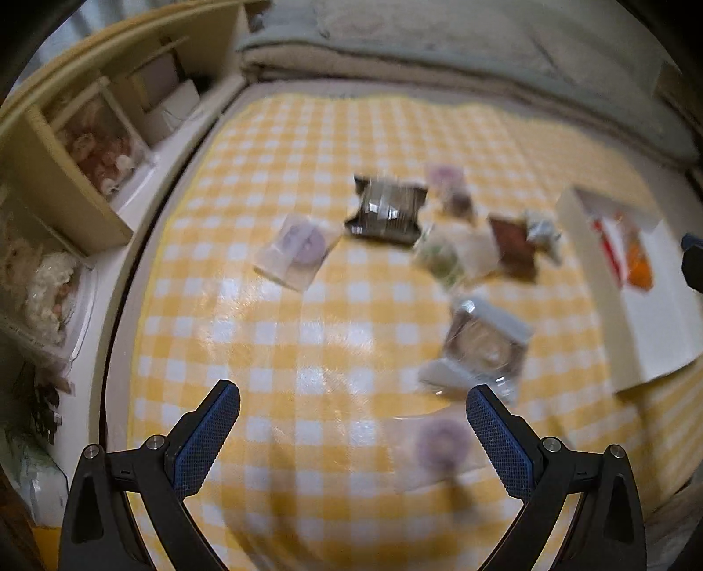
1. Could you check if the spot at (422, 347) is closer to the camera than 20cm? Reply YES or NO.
NO
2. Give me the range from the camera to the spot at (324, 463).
22.0cm
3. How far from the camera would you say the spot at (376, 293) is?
29.1cm
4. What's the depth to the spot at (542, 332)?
26.6cm
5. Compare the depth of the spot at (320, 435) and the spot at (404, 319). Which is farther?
The spot at (404, 319)
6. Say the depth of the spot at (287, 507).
20.1cm
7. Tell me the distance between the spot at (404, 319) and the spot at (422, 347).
3.4cm
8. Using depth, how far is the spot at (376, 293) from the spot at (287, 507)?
23.8cm
